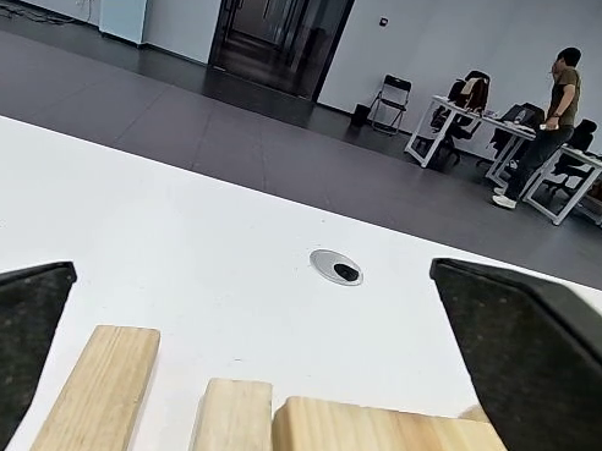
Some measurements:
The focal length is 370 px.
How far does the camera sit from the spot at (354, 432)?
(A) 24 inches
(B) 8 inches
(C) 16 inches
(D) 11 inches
(B)
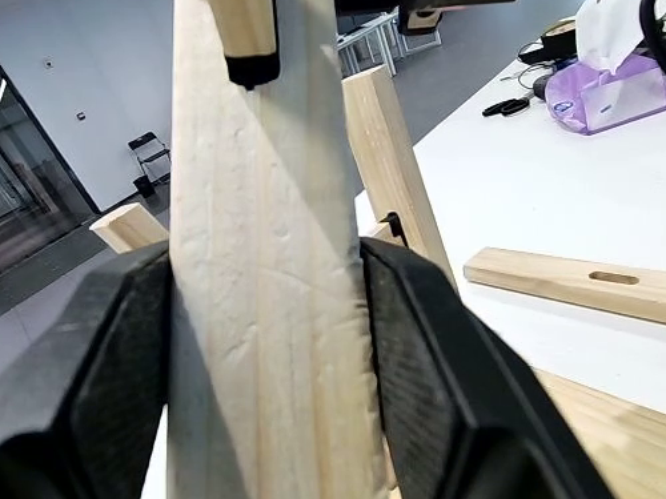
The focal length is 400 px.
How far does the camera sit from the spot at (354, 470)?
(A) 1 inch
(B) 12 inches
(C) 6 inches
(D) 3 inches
(D)
